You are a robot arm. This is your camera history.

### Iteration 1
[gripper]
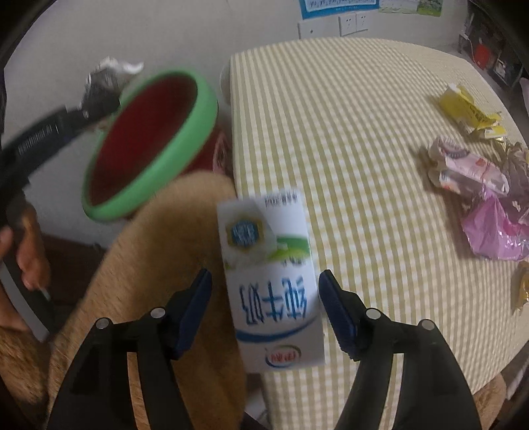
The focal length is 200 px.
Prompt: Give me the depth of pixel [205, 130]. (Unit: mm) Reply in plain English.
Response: Pixel [205, 130] sits about 159mm away.


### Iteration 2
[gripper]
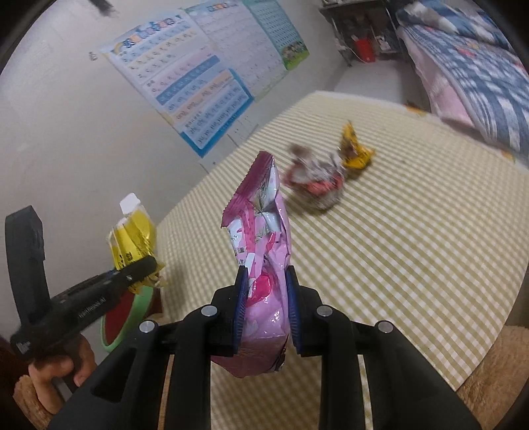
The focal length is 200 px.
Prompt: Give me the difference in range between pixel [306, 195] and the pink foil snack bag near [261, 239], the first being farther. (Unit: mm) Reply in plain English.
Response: Estimated 103mm.

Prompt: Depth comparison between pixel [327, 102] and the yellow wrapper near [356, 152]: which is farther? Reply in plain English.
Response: I'd go with pixel [327, 102].

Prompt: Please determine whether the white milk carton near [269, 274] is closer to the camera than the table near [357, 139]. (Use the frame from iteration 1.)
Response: Yes.

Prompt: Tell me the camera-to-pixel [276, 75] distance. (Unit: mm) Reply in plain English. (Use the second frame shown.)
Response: The depth is 890mm.

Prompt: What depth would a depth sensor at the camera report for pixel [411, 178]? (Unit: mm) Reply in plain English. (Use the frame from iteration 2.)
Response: Around 196mm.

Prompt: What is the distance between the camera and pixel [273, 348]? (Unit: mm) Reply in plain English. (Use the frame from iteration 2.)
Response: About 102mm from the camera.

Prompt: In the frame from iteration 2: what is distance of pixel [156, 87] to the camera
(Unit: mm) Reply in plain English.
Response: That's 497mm.

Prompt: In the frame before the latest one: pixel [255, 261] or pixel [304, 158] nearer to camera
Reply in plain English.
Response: I'd say pixel [255, 261].

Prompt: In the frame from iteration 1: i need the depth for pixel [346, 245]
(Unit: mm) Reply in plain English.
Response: It's about 110mm away.

